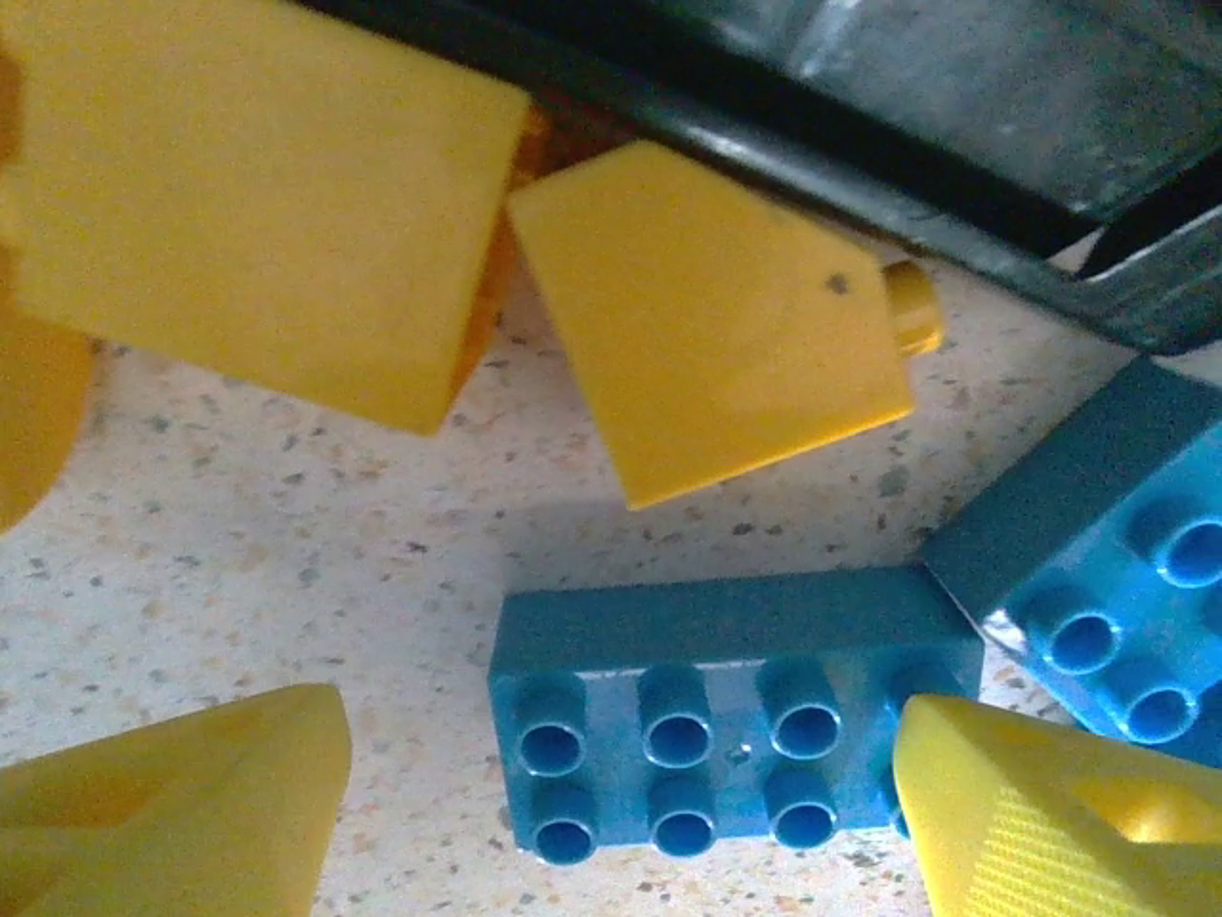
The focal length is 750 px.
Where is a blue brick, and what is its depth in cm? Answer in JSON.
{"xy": [690, 715], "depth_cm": 9.2}
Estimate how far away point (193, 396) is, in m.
0.100
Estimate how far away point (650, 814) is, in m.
0.103
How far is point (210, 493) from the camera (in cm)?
10.6
